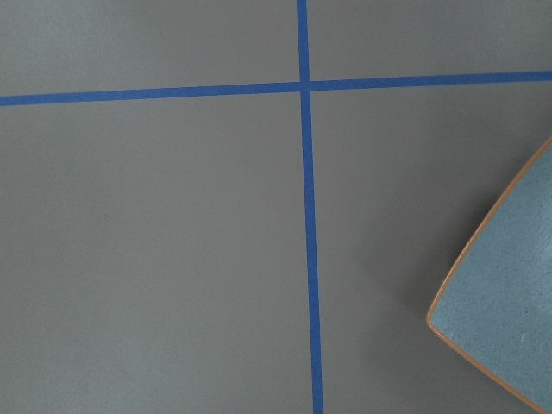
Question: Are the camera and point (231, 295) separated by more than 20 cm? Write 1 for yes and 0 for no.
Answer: 1

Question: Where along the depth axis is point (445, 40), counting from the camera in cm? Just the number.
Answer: 40.6

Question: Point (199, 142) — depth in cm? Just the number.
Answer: 41.4

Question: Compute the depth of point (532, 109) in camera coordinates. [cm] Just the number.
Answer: 40.1

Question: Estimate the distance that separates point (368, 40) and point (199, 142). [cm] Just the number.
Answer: 20.3

